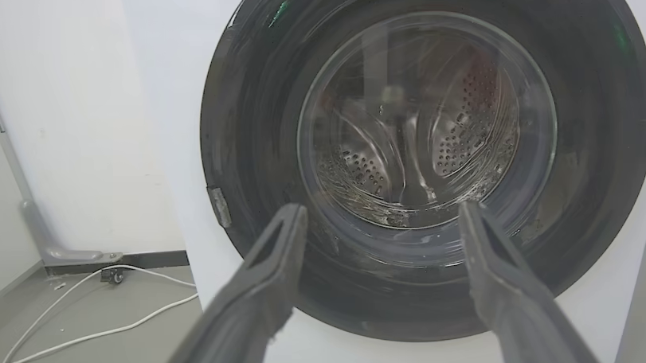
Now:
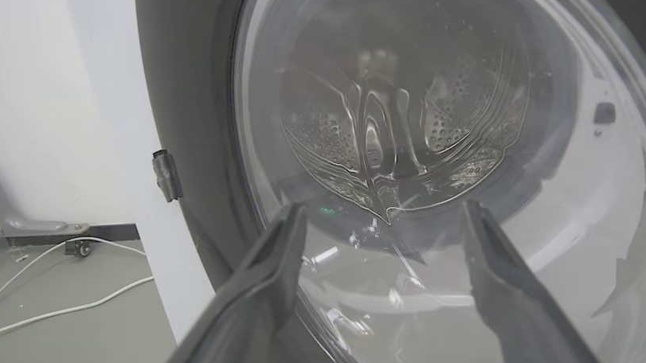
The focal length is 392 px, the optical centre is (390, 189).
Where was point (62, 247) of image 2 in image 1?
[98, 275]
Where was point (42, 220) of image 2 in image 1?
[80, 250]
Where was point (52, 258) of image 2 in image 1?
[89, 285]
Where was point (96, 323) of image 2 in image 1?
[132, 345]
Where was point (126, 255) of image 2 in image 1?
[157, 281]
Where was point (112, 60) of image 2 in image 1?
[176, 113]
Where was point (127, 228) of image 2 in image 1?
[157, 255]
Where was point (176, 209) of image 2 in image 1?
[224, 236]
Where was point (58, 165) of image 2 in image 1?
[97, 199]
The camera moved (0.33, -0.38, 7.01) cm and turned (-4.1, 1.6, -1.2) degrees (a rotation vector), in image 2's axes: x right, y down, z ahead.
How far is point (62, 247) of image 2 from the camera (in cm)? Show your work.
Match in image 1: (98, 275)
Lens distortion: too large to triangulate
Estimated depth: about 102.7 cm
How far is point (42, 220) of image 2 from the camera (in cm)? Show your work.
Match in image 1: (80, 250)
Lens distortion: too large to triangulate
Estimated depth: about 101.2 cm
